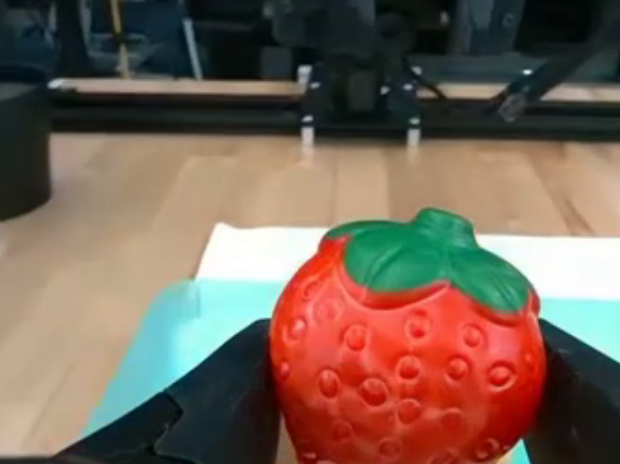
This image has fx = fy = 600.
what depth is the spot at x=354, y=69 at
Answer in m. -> Around 0.599 m.
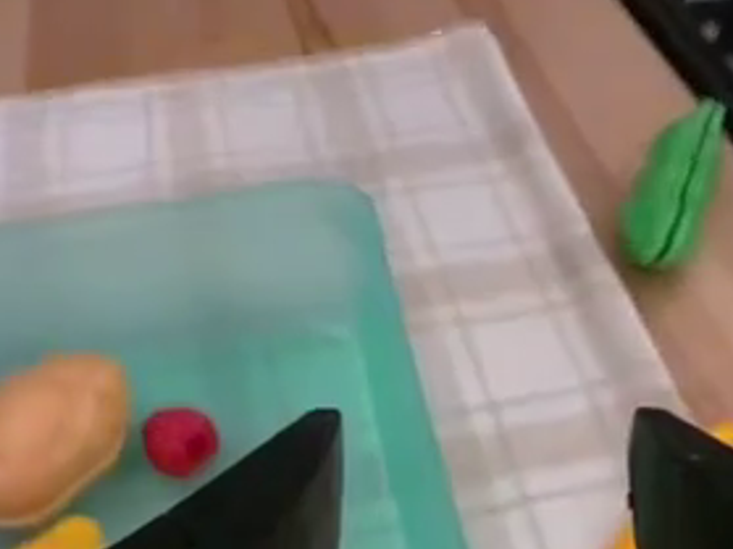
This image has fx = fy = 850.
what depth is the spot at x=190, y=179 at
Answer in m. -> Around 0.385 m.
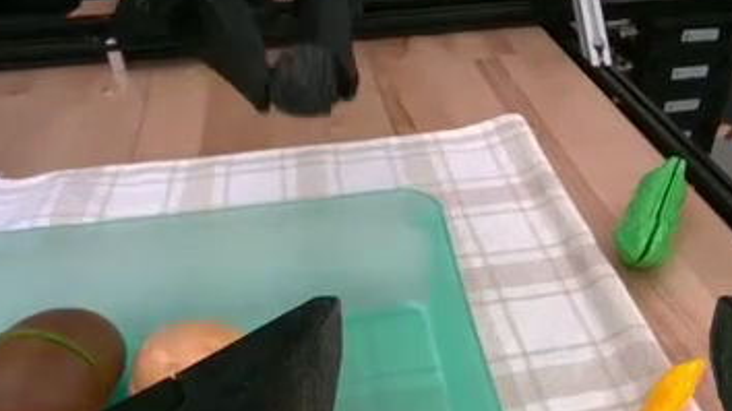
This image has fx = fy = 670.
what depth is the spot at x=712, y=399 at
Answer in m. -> Around 0.292 m.
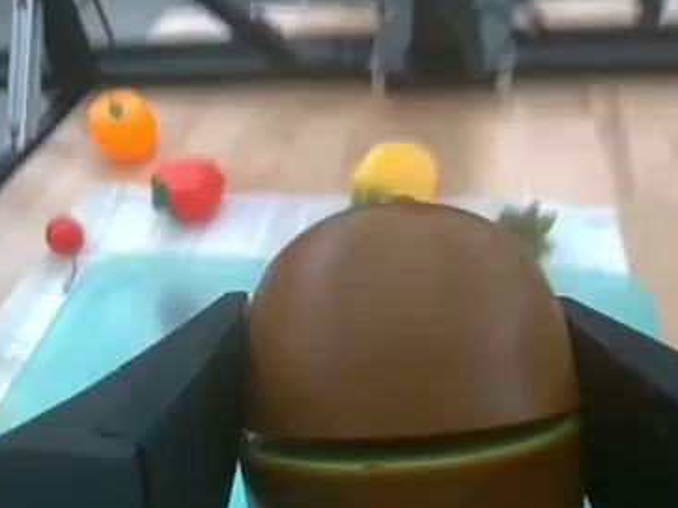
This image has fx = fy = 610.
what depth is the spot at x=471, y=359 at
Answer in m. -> Around 0.077 m.
